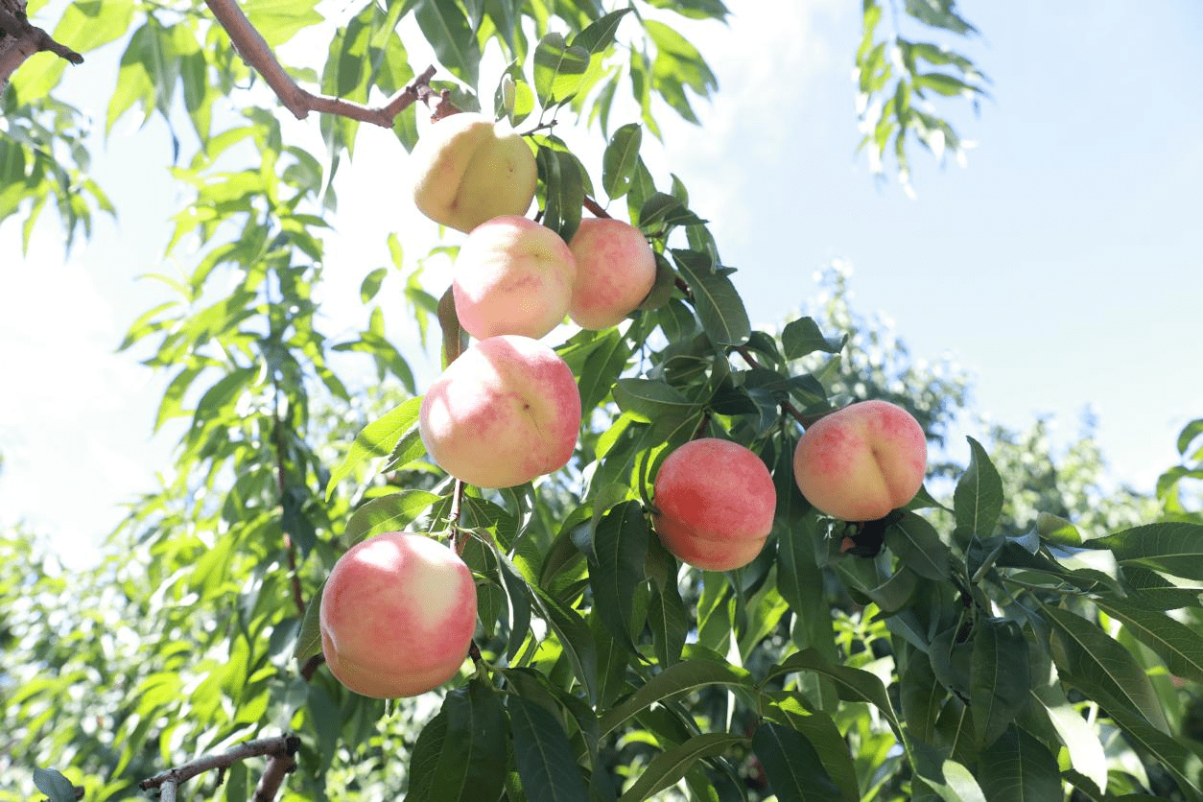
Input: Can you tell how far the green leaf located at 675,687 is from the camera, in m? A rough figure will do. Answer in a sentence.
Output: It's 0.58 m away.
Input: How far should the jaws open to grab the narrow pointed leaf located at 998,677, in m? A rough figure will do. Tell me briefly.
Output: Roughly 0.03 m.
